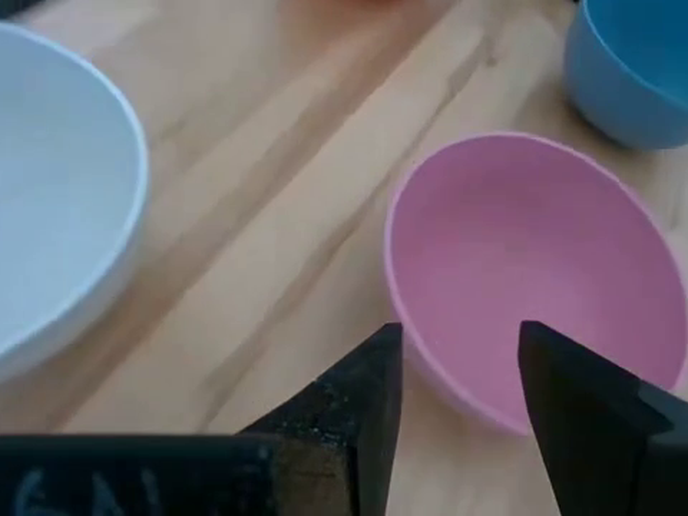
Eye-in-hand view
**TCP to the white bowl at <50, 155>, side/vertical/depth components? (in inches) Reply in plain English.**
Shift 7 inches left, 1 inch up and 4 inches forward.

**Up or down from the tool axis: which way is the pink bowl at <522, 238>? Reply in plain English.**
In the gripper frame, pointing straight at the pink bowl at <522, 238> requires the gripper to move down.

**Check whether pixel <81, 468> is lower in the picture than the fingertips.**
Yes.

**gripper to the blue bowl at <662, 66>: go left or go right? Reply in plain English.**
Right.

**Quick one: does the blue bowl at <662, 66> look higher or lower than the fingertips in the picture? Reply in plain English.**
The blue bowl at <662, 66> is higher in the picture.

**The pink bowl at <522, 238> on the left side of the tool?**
no

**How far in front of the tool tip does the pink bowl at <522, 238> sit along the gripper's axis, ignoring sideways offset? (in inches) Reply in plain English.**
6 inches along the approach axis.

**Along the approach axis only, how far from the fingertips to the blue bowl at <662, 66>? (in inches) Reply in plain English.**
About 13 inches along the axis.

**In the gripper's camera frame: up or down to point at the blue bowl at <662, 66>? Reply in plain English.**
Needs to go up.

